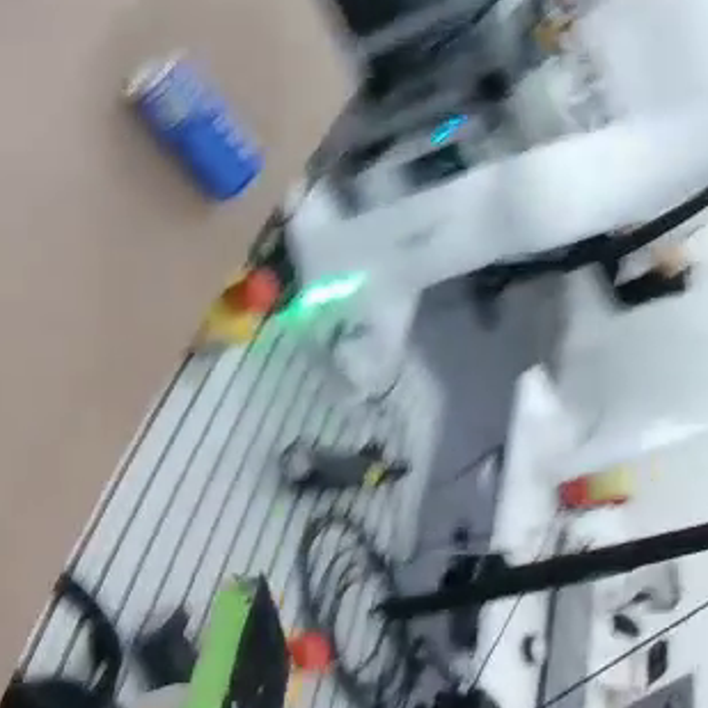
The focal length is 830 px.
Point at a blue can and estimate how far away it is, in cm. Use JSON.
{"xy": [170, 92], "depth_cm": 63.8}
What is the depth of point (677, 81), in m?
2.687
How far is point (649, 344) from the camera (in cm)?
390.4
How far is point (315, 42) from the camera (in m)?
0.988
